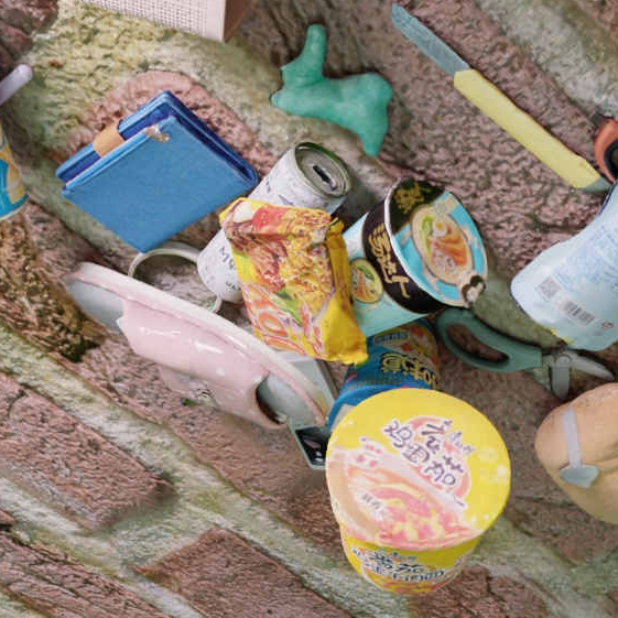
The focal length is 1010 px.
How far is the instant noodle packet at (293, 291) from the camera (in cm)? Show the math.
Opposite edges: (223, 210), (366, 359)
True size ≈ 15.6 cm
Apparent size = √((366 - 223)² + (359 - 210)²) = 207 px
Depth = focal length × true size / apparent size = 1010 × 15.6 / 207 = 76.1 cm
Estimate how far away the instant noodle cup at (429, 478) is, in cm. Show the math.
Opposite edges: (418, 388), (418, 593)
True size ≈ 15.9 cm
Apparent size = 593 - 388 = 205 px
Depth = focal length × true size / apparent size = 1010 × 15.9 / 205 = 78.3 cm
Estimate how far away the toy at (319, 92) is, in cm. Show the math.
Opposite edges: (281, 68), (388, 123)
True size ≈ 8.9 cm
Apparent size = √((388 - 281)² + (123 - 68)²) = 120 px
Depth = focal length × true size / apparent size = 1010 × 8.9 / 120 = 74.9 cm
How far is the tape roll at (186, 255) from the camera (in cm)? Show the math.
Opposite edges: (131, 262), (222, 302)
True size ≈ 8.8 cm
Apparent size = √((222 - 131)² + (302 - 262)²) = 99 px
Depth = focal length × true size / apparent size = 1010 × 8.8 / 99 = 89.8 cm
